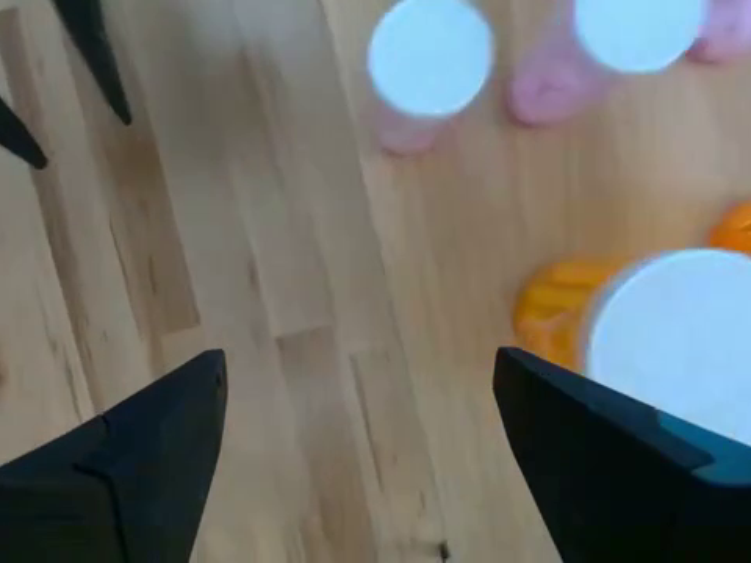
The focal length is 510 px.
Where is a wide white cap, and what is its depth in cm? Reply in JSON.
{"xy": [639, 33], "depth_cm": 10.6}
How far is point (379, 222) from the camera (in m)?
0.173
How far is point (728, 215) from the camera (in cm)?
16.5
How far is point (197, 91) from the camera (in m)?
0.316
